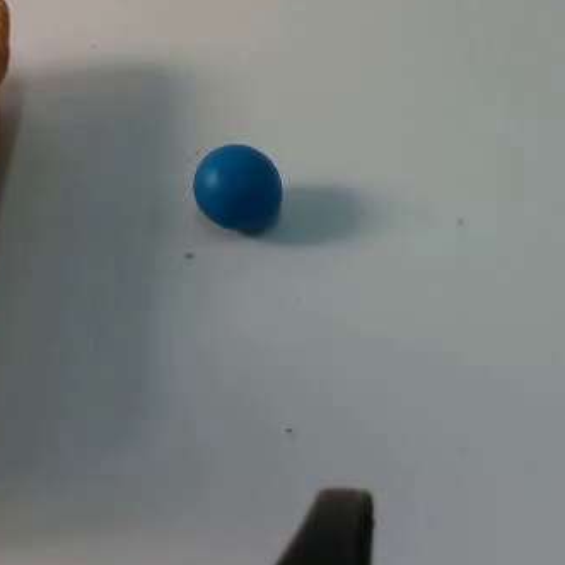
[request] How wide is the ball where the fingers would close on it?
[reply] 1.7 inches
[request] What's the depth to the ball?
[reply] 19.3 inches
